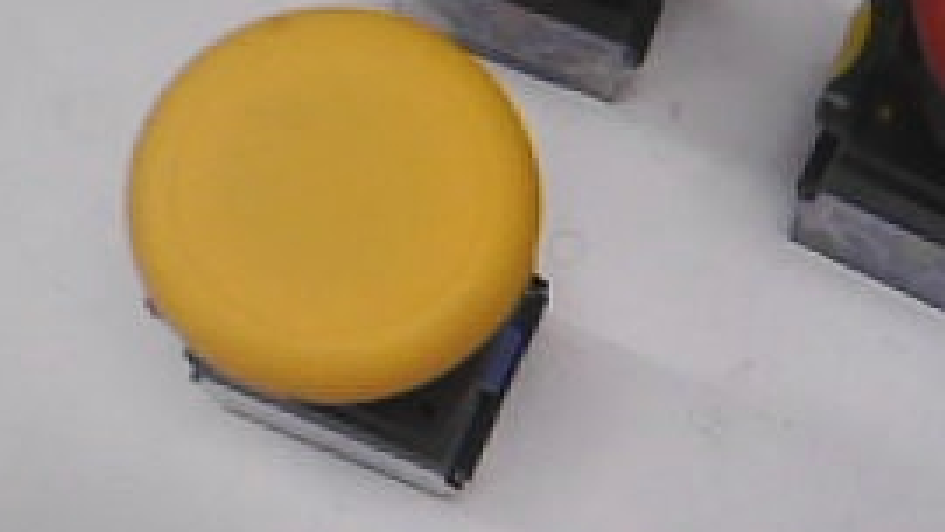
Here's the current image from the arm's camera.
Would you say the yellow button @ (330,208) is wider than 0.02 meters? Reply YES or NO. YES
